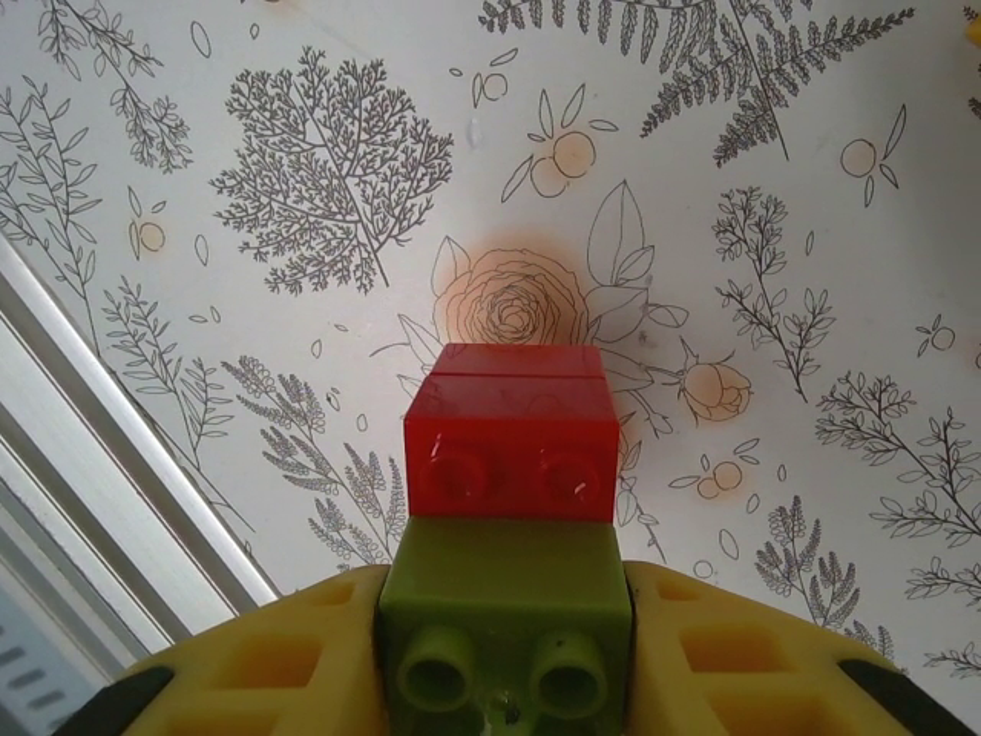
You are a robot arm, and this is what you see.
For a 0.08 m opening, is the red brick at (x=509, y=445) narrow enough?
yes
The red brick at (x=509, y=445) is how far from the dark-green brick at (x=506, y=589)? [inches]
0.8
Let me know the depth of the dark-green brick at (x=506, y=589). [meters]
0.079
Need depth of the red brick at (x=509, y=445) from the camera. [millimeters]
91
